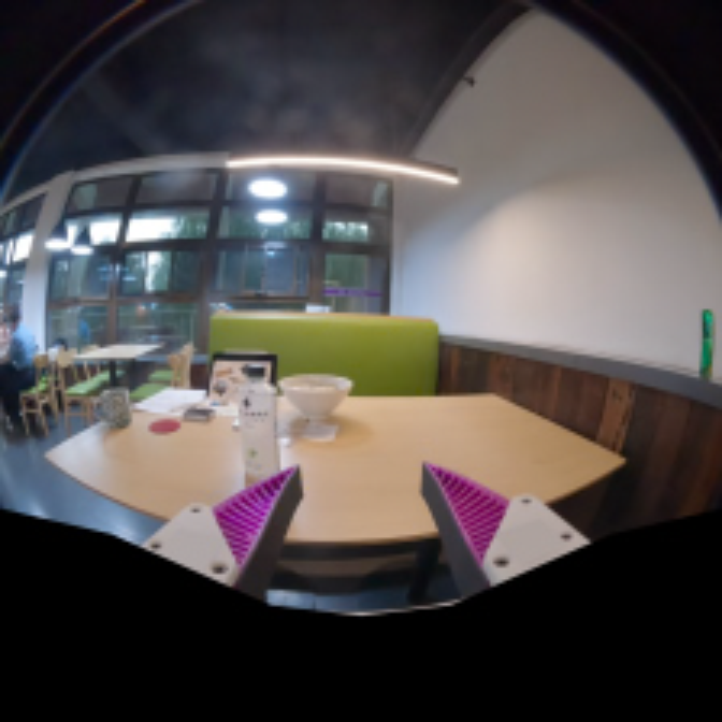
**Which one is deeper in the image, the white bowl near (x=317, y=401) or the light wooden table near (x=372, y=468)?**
the white bowl

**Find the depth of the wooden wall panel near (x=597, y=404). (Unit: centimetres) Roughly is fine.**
55 centimetres

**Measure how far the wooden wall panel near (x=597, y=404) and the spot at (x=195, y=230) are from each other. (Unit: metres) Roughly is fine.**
3.85 metres

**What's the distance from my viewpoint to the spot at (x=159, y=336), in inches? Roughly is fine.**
110 inches

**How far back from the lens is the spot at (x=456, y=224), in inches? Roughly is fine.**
68 inches

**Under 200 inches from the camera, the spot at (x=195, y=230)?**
yep

